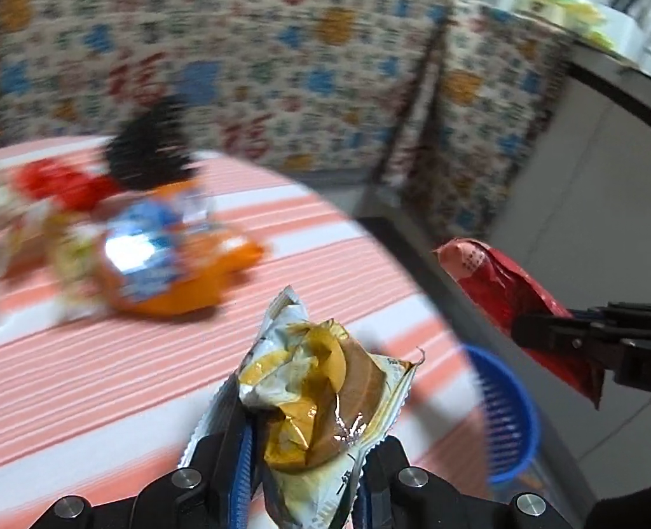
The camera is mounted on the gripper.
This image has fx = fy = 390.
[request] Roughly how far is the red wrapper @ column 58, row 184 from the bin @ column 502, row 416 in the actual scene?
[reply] It's about 73.0 centimetres.
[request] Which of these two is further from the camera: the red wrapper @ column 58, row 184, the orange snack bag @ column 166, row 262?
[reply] the red wrapper
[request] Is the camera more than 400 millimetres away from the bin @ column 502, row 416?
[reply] yes
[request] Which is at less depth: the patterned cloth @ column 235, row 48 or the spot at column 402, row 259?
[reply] The nearer one is the patterned cloth @ column 235, row 48.
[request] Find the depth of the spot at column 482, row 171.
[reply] Somewhere near 82.7 centimetres.
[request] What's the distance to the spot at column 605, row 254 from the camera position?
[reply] Maybe 63.0 centimetres.
